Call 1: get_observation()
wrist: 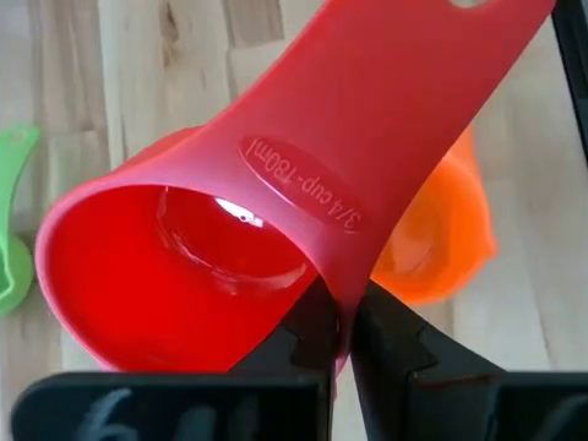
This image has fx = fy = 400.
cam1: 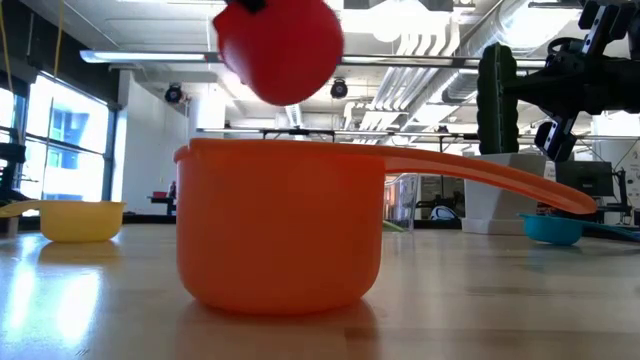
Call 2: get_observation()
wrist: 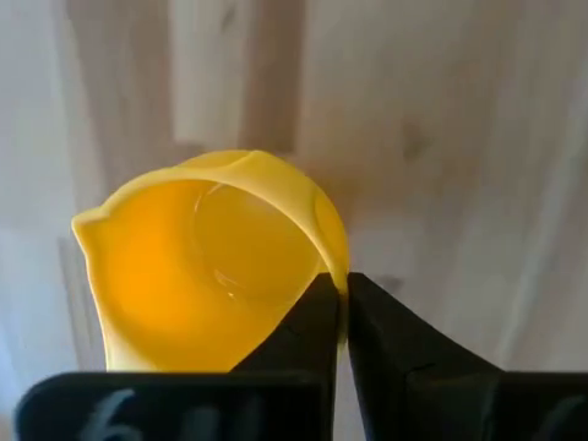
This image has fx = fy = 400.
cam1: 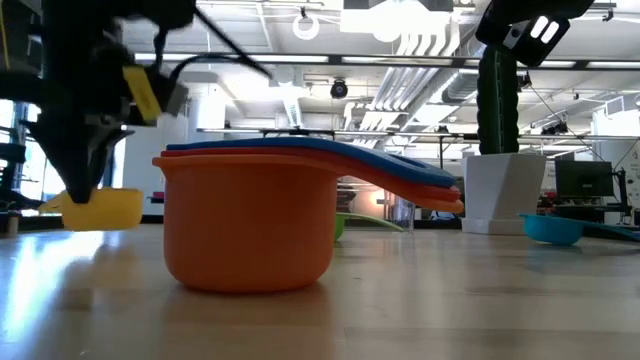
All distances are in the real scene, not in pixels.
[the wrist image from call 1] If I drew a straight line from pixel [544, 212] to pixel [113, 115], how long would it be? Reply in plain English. Around 30.0 centimetres, point to point.
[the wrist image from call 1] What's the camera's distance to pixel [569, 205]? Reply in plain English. That's 24.8 centimetres.
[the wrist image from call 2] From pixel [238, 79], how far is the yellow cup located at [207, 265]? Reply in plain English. Straight line: 6.6 centimetres.
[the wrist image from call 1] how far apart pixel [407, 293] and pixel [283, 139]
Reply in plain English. Around 14.7 centimetres, point to point.
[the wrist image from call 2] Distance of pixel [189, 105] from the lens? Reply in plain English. Close to 13.8 centimetres.
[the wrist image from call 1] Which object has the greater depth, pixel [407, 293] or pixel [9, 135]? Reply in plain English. pixel [9, 135]
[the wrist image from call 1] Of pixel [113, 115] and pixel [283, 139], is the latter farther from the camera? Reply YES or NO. NO
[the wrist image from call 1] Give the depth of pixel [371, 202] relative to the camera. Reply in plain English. 8.8 centimetres.
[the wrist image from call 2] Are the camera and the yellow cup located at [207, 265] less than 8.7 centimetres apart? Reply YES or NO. NO
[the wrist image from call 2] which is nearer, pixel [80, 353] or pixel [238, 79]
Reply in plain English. That would be pixel [238, 79].
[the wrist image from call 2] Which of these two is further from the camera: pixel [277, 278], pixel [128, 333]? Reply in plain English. Pixel [277, 278] sits farther back.
